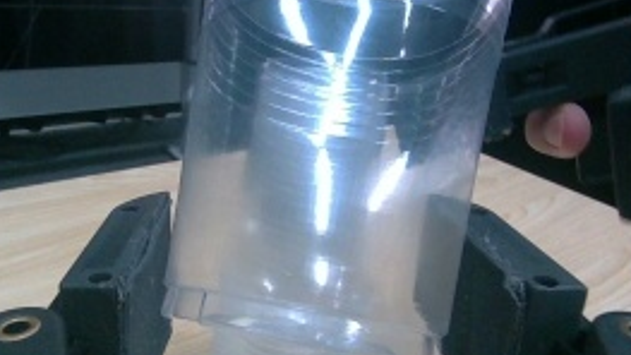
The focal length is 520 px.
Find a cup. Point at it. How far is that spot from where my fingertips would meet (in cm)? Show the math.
Where the fingertips would meet: pixel (293, 253), depth ≈ 11.4 cm
Cup: pixel (341, 135), depth ≈ 7.1 cm
Ahead = object depth - fingertip depth = 7.1 - 11.4 = -4.3 cm
Right of the fingertips ≈ 0.3 cm
Down from the fingertips ≈ -1.9 cm
Straight-line distance = sqrt(ahead^2 + right^2 + down^2) = sqrt((-4.3)^2 + 0.3^2 + (-1.9)^2) = 4.7 cm
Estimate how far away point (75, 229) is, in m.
0.432
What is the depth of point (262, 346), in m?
0.223
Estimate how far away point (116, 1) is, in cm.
190.3
